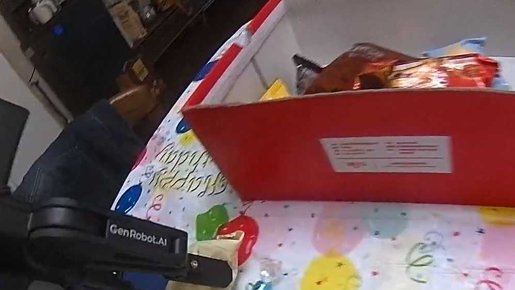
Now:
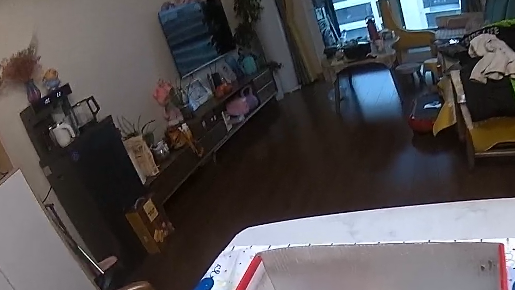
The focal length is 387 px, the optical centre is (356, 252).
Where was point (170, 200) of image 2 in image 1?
[160, 60]
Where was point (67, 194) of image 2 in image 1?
[52, 70]
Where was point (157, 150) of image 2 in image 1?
[143, 15]
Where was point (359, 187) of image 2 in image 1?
hidden
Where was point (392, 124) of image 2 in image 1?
out of view
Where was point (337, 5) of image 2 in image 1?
out of view
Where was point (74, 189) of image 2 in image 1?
[59, 63]
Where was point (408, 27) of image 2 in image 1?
out of view
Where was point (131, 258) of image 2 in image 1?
hidden
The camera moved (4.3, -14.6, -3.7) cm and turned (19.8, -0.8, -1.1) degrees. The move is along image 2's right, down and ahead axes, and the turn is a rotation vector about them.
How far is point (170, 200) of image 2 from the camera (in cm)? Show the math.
Match in image 1: (160, 60)
Lens distortion: too large to triangulate
Depth by eye ≈ 276.4 cm
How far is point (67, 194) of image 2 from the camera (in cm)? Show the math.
Match in image 1: (52, 70)
Lens distortion: too large to triangulate
Depth by eye ≈ 185.9 cm
